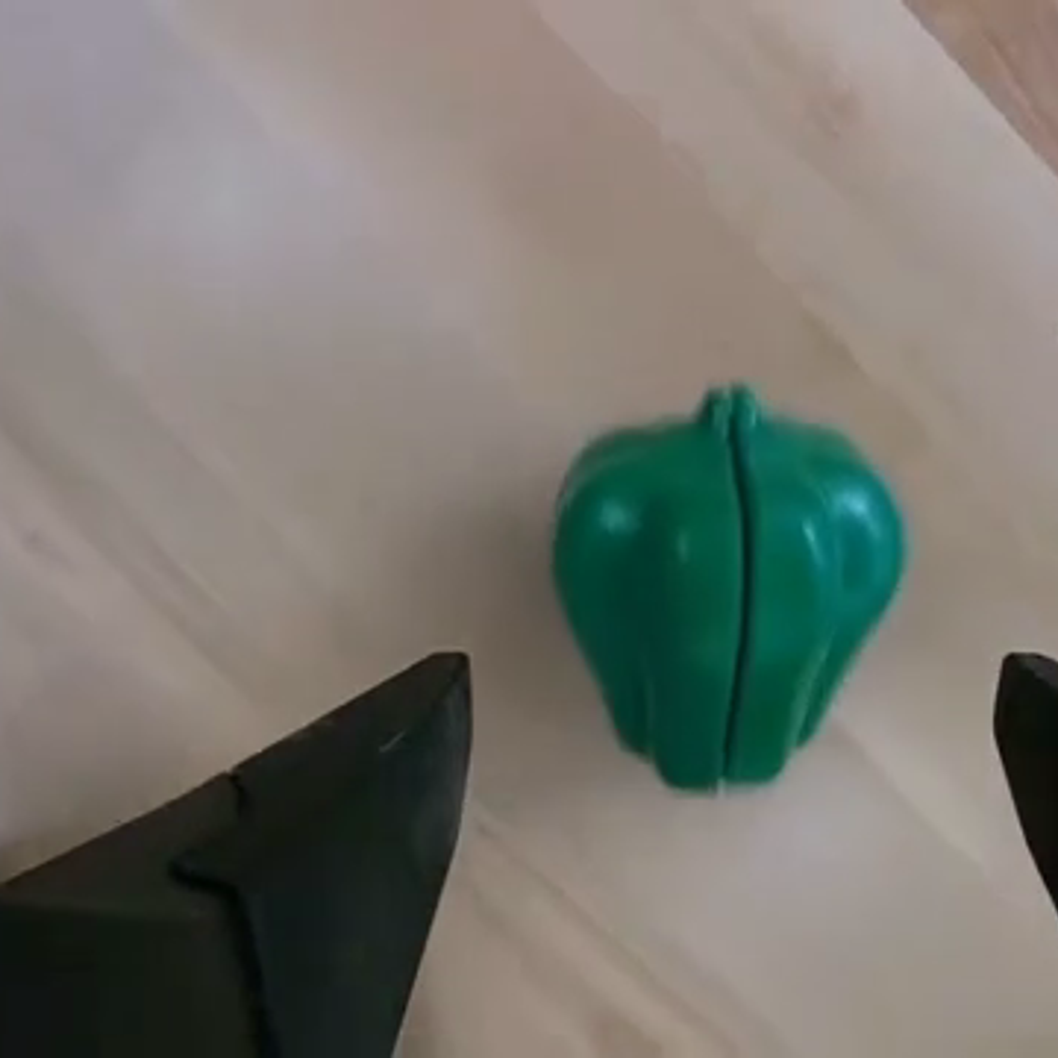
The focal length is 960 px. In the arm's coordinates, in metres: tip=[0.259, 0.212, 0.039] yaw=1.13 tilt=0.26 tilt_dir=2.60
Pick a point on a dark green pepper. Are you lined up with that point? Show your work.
Dark green pepper: pixel (724, 589)
Going straight down, the gripper lands at: (742, 672)
Gap right in the image ≈ -0.002 m
Gap up in the image ≈ 0.011 m
Image right, in the arm's axes = (cos(yaw), sin(yaw)) = (cos(1.13), sin(1.13)) = (0.427, 0.904)
Image up, in the arm's axes = (-sin(yaw), cos(yaw)) = (-0.904, 0.427)
Move = gap right × image right + gap up × image up = -0.002 × (0.427, 0.904) + 0.011 × (-0.904, 0.427) = (-0.011, 0.003) m
Target = tip + move = (0.259, 0.212) + (-0.011, 0.003) = (0.248, 0.215) m
Length of the move = √((-0.011)² + 0.003²) = 0.011 m
Lined up (within 0.02 m)? 0.011 < 0.02, so yes
